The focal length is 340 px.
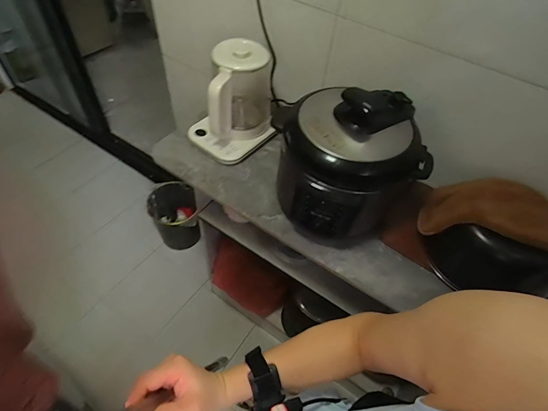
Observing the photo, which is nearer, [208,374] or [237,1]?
[208,374]

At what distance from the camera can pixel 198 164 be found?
89.5 cm

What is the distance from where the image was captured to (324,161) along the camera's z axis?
59.6cm

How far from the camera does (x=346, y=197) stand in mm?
613

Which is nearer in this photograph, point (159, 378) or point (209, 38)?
point (159, 378)

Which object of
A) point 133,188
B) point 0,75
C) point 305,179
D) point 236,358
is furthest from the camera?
point 0,75

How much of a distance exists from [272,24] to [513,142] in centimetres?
61.2

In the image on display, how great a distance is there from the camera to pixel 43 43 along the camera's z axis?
1640mm

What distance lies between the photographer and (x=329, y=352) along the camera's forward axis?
1.393 feet

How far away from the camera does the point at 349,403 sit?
0.491 m

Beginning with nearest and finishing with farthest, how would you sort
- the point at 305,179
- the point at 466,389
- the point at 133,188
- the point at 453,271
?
the point at 466,389, the point at 305,179, the point at 453,271, the point at 133,188

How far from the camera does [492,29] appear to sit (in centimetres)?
54.5

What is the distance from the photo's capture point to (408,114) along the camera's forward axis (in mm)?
652

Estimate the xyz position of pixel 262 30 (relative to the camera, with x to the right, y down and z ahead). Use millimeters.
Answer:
(-31, -460, 888)

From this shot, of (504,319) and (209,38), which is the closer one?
(504,319)

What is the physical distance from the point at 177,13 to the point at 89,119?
1.230 m

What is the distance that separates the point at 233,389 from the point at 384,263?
448 mm

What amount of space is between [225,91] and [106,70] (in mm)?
1521

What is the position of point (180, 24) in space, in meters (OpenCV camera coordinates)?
(-0.281, -0.546, 1.015)

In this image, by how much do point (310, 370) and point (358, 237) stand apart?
0.382 meters

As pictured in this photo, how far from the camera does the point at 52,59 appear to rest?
1.697m

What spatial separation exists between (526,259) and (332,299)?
43.8 centimetres

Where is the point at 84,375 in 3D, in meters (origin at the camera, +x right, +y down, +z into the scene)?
(-0.750, 0.672, 1.335)
